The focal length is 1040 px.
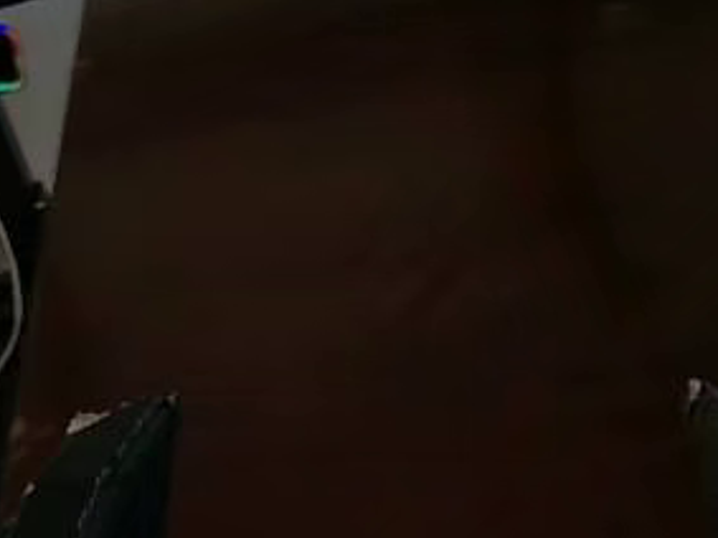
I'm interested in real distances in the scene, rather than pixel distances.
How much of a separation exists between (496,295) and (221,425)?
108mm

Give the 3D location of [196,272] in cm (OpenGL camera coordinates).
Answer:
(-6.4, -0.2, -42.4)

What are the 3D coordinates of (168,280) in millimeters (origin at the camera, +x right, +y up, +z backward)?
(-75, -5, -424)

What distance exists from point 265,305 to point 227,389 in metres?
0.048

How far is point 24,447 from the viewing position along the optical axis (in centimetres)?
35.4

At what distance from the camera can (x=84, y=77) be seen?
0.639 metres

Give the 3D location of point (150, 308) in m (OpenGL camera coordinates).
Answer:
(-0.079, -0.016, -0.408)

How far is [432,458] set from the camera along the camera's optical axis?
1.023 feet

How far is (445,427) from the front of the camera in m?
0.323

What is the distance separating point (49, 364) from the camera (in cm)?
39.1

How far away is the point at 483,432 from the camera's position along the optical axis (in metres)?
0.318

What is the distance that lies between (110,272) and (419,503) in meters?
0.194

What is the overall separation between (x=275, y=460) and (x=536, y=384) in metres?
0.085

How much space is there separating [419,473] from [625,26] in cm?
33.6

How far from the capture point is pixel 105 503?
0.282 feet

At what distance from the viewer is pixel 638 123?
46.4 cm

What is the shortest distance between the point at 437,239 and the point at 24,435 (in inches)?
6.68

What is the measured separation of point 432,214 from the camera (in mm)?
431
